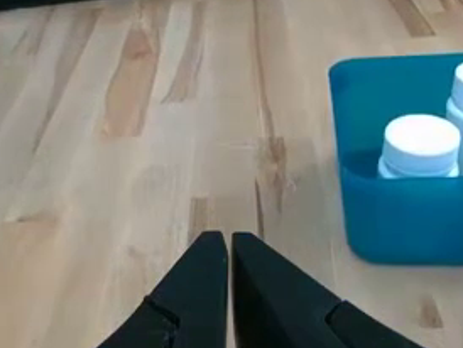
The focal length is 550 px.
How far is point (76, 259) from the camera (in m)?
0.35
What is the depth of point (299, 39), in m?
0.55
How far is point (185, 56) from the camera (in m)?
0.55
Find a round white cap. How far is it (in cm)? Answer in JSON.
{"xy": [419, 151], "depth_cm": 27.0}
